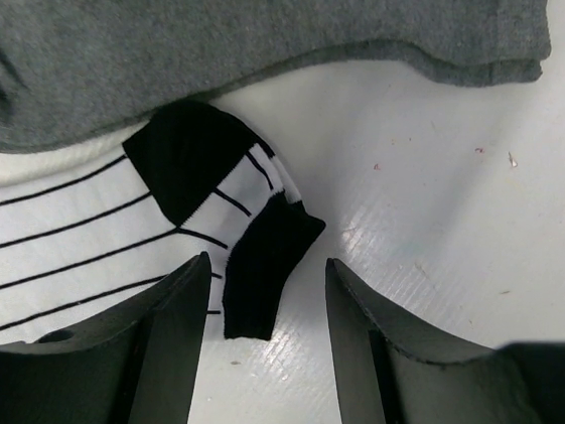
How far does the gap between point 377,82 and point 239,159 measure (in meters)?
0.06

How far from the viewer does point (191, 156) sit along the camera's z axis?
15.4 cm

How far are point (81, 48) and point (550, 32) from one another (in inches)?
7.01

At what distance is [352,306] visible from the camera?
0.10 m

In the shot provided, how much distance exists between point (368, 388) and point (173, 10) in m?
0.14

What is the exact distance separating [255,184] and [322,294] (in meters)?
0.06

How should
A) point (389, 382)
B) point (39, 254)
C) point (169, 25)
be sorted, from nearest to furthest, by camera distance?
point (389, 382) < point (169, 25) < point (39, 254)

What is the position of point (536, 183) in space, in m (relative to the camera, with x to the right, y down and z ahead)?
(0.107, -0.012, 0.165)

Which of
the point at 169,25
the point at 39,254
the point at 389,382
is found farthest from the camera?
the point at 39,254

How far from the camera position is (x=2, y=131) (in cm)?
13.7

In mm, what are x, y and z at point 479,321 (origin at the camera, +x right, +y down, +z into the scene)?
(89, 50, 176)

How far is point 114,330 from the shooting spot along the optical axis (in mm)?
76

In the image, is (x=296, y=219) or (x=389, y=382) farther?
(x=296, y=219)

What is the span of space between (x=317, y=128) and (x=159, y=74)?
64mm

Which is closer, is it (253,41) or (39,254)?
(253,41)

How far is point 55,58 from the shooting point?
14.2 cm

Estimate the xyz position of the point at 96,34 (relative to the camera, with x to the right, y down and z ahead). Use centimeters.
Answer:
(-6.7, -6.4, 14.2)

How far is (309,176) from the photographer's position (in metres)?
0.16

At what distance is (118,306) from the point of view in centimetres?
9.4

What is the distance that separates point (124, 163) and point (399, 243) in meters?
0.12

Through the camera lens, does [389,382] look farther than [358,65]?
No

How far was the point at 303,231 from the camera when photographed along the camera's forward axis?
0.522 feet

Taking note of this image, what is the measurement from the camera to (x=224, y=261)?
0.17m
